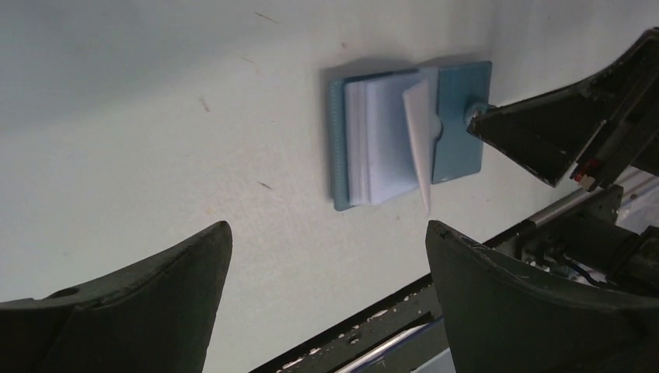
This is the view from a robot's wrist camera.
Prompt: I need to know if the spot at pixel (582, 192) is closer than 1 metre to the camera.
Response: Yes

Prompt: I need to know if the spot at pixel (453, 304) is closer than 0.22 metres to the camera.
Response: Yes

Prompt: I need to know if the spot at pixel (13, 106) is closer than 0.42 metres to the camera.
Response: Yes

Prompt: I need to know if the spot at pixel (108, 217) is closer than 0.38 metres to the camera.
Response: Yes

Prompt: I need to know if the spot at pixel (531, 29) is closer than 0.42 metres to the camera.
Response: Yes

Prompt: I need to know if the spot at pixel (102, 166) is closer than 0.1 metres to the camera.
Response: No

